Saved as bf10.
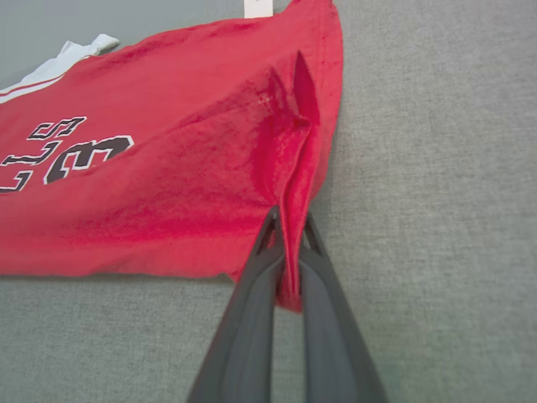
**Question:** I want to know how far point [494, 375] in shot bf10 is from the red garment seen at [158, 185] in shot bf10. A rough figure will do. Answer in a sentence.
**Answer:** The segment joining point [494, 375] in shot bf10 and the red garment seen at [158, 185] in shot bf10 has a length of 16 centimeters.

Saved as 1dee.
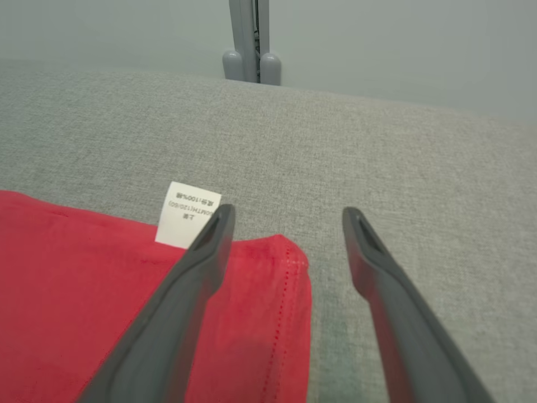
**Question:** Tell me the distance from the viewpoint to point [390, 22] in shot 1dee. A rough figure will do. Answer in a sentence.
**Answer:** Point [390, 22] in shot 1dee appears at a camera distance of 40 centimeters.

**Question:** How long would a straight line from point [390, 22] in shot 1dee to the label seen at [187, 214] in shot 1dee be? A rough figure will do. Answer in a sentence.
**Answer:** The 3D distance between point [390, 22] in shot 1dee and the label seen at [187, 214] in shot 1dee comes to 45 centimeters.

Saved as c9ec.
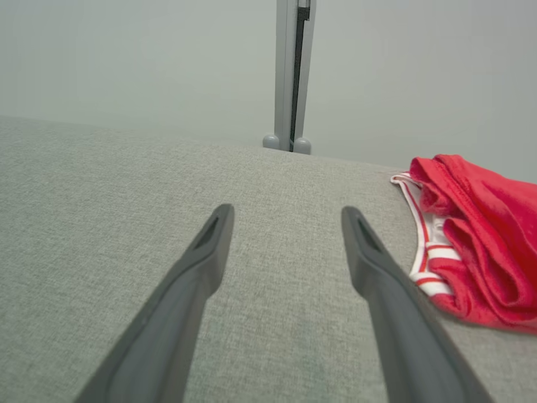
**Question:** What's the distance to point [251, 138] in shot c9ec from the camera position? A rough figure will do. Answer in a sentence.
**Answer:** By my estimate, point [251, 138] in shot c9ec is 63 centimeters from the camera.

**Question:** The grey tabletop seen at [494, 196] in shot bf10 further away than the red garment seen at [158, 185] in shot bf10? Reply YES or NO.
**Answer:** NO

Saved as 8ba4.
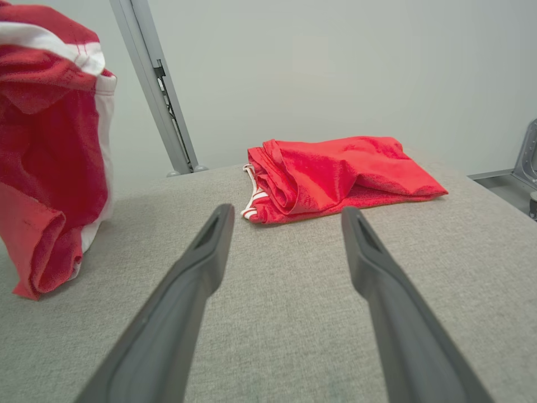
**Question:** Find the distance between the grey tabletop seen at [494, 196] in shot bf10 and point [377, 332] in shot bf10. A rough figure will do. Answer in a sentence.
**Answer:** A string stretched from the grey tabletop seen at [494, 196] in shot bf10 to point [377, 332] in shot bf10 would measure 8 centimeters.

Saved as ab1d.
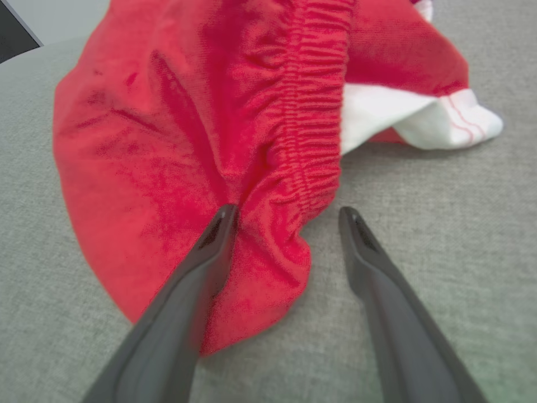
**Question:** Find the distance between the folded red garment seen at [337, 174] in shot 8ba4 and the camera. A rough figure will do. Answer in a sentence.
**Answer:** The distance from the camera to the folded red garment seen at [337, 174] in shot 8ba4 is 28 centimeters.

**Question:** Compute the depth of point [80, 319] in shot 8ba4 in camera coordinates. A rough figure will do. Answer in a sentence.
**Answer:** The estimated depth of point [80, 319] in shot 8ba4 from the camera is 22 centimeters.

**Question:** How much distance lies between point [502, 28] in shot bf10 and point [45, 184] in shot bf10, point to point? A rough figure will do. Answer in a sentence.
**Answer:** Between point [502, 28] in shot bf10 and point [45, 184] in shot bf10, the distance is 31 centimeters.

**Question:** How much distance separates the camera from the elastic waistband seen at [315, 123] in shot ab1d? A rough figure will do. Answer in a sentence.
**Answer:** From the lens, the elastic waistband seen at [315, 123] in shot ab1d is about 9 centimeters away.

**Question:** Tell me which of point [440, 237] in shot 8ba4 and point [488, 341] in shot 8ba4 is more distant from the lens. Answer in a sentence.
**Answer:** Of point [440, 237] in shot 8ba4 and point [488, 341] in shot 8ba4, the more remote from the camera is point [440, 237] in shot 8ba4.

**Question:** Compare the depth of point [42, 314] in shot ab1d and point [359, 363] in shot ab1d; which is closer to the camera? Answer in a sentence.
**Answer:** Between point [42, 314] in shot ab1d and point [359, 363] in shot ab1d, the lens is nearest to point [359, 363] in shot ab1d.

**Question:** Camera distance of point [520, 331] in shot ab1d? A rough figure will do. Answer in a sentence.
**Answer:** The camera is separated from point [520, 331] in shot ab1d by 7 centimeters.

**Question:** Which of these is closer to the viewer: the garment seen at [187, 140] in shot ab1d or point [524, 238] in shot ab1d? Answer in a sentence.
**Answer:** From the camera's viewpoint, the closer of the garment seen at [187, 140] in shot ab1d and point [524, 238] in shot ab1d is point [524, 238] in shot ab1d.

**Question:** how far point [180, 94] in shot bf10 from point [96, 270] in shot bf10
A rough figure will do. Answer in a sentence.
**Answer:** As the crow flies, point [180, 94] in shot bf10 to point [96, 270] in shot bf10 is 13 centimeters.

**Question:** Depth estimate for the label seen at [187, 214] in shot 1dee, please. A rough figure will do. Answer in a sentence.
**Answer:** The range from the camera to the label seen at [187, 214] in shot 1dee is 14 centimeters.

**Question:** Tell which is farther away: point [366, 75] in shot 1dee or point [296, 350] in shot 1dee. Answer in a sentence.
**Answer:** When point [366, 75] in shot 1dee and point [296, 350] in shot 1dee are compared by camera distance, the farther is point [366, 75] in shot 1dee.

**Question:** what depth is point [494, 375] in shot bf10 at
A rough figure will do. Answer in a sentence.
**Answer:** The distance between the camera and point [494, 375] in shot bf10 comes out to 8 centimeters.

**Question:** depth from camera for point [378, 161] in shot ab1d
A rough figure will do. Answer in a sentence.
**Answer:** The image puts point [378, 161] in shot ab1d at a depth of 11 centimeters.

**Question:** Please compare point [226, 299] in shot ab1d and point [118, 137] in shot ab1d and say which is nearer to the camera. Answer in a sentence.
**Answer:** Comparing point [226, 299] in shot ab1d with point [118, 137] in shot ab1d, the nearer to the camera is point [226, 299] in shot ab1d.

